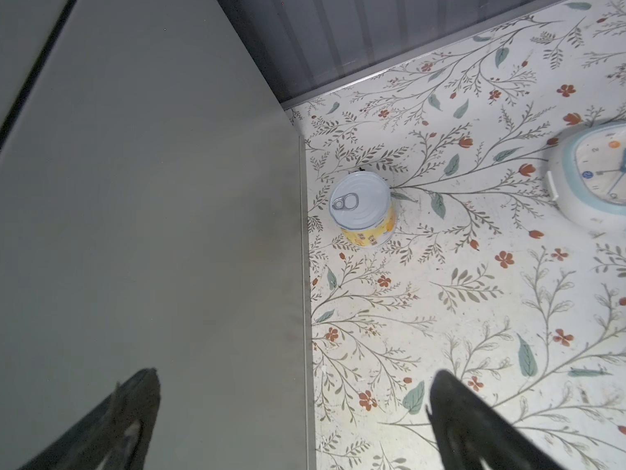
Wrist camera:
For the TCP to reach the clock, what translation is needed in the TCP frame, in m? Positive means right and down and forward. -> 0.314, -0.025, 0.204
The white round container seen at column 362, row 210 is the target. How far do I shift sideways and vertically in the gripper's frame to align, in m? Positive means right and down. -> 0.084, 0.044
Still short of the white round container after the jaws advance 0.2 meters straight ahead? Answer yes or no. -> Yes.
